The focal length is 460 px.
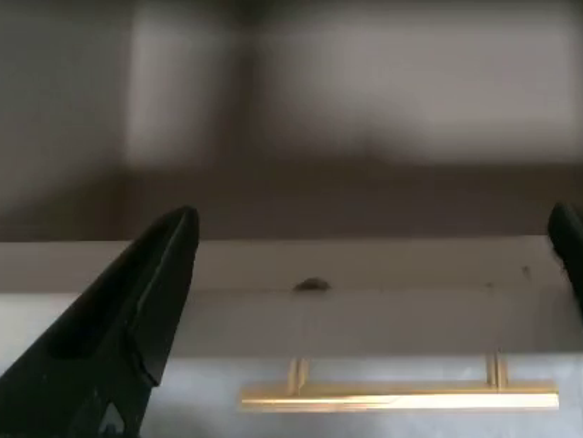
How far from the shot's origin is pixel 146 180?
31.7cm

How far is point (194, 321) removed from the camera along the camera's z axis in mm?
126

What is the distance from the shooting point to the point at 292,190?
31.2 centimetres

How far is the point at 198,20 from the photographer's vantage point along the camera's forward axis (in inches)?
13.28

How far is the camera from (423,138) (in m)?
0.30
